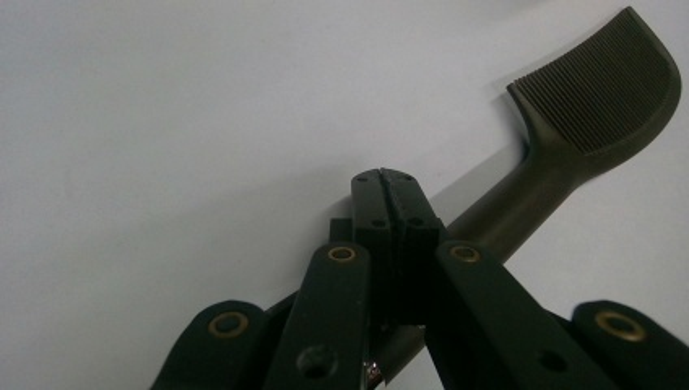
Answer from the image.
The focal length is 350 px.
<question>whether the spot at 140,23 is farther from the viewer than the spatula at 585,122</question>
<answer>No</answer>
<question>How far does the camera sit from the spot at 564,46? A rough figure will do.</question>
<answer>0.16 metres</answer>
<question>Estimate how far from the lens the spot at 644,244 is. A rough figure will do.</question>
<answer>0.15 metres</answer>
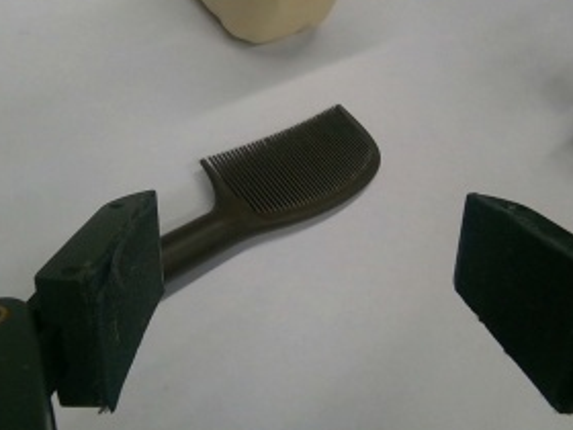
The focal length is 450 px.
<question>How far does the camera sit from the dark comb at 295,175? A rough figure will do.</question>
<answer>0.23 metres</answer>
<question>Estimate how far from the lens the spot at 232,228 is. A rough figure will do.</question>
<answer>0.19 metres</answer>
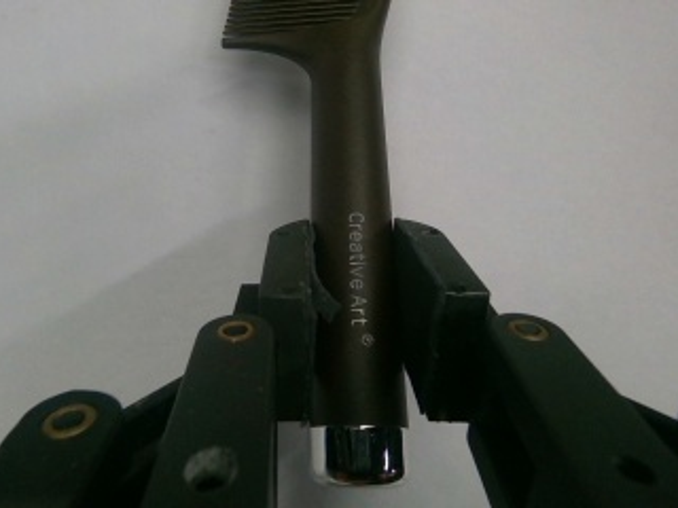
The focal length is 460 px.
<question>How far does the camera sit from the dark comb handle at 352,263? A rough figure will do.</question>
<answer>0.09 metres</answer>
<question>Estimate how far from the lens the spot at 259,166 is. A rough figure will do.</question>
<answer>0.13 metres</answer>
